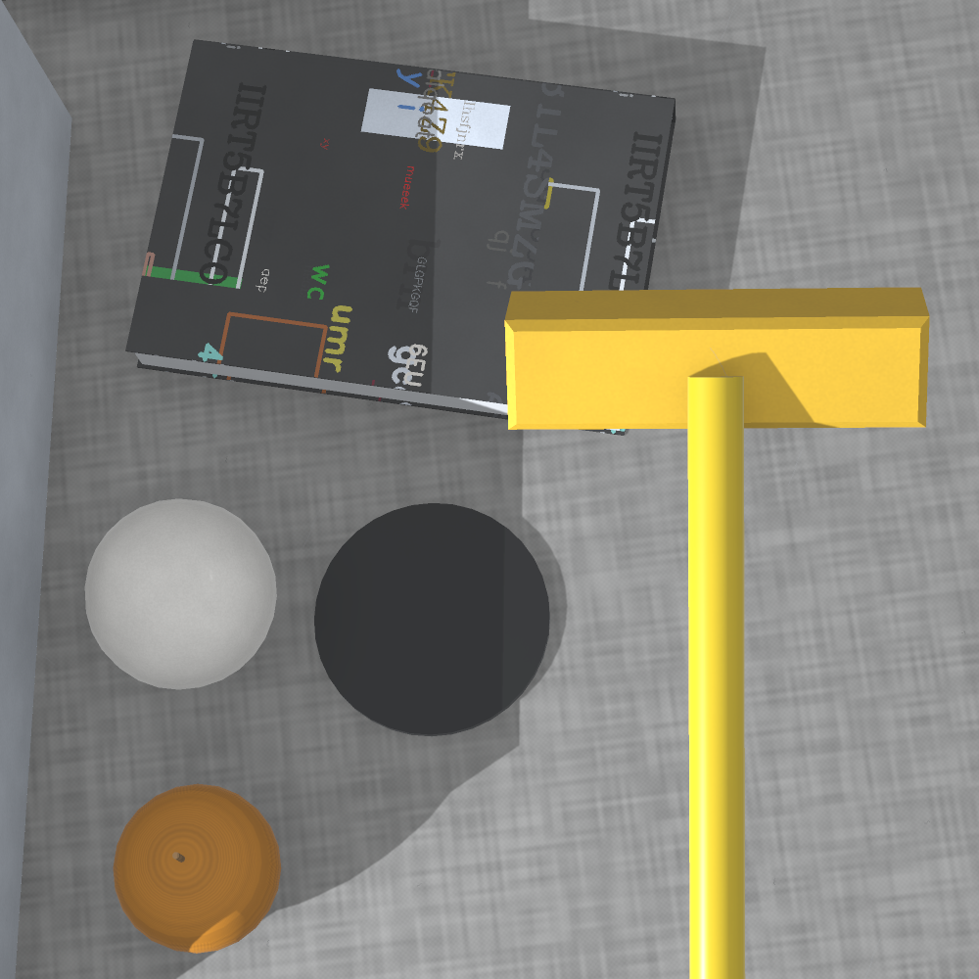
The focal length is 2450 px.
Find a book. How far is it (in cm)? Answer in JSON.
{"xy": [386, 221], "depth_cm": 98.6}
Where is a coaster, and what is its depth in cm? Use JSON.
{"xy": [432, 619], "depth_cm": 95.9}
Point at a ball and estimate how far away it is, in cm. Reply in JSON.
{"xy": [180, 593], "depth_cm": 90.0}
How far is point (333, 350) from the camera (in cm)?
97.3
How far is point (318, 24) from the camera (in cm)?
103.6
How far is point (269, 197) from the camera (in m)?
0.993
